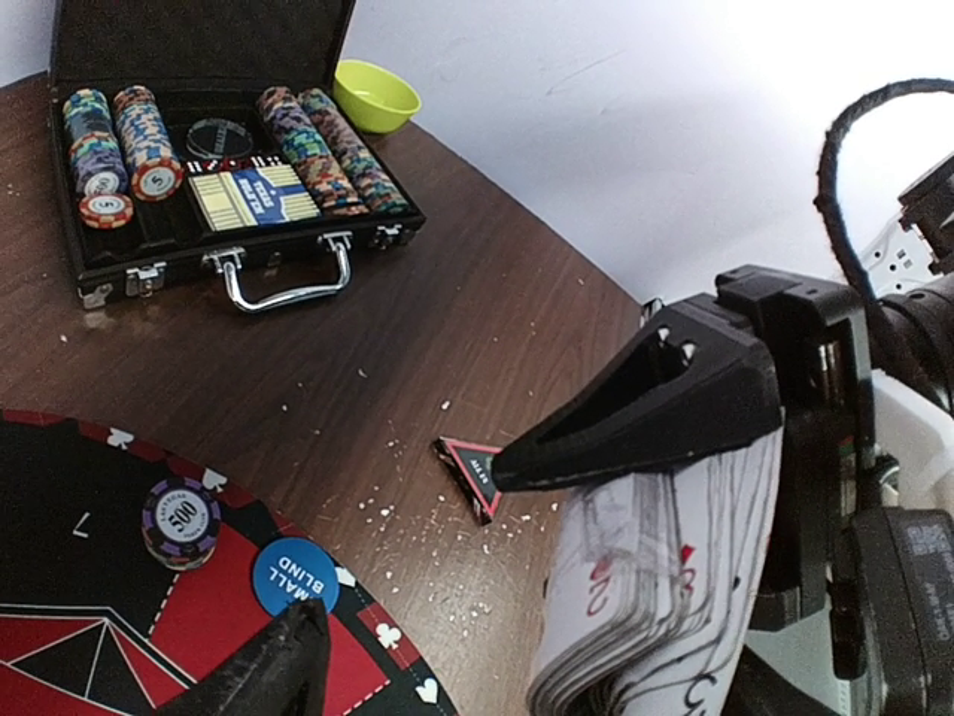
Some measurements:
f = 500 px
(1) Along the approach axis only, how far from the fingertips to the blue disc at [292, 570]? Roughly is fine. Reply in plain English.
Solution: In the pointing direction, the distance still to close between the jaws and the blue disc at [292, 570] is 0.11 meters.
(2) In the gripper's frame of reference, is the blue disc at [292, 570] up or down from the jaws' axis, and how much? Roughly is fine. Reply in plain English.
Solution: The up/down offset of the blue disc at [292, 570] from the tool axis, in the tool frame, is 0.11 meters down.
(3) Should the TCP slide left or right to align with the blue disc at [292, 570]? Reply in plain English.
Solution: Horizontally, the blue disc at [292, 570] is offset from the gripper to the left.
